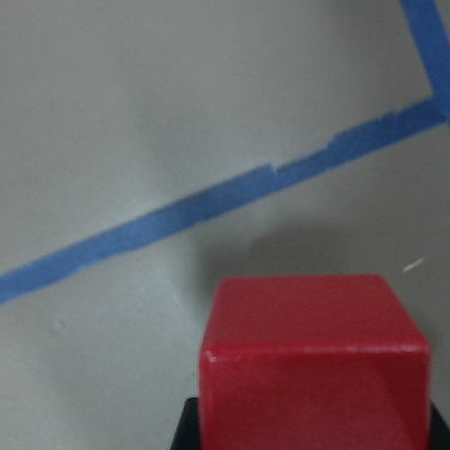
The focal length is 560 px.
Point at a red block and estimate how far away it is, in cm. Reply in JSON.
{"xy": [313, 404], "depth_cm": 12.0}
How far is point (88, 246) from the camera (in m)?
0.198
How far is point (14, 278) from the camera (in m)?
0.202
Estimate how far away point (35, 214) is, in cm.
19.8
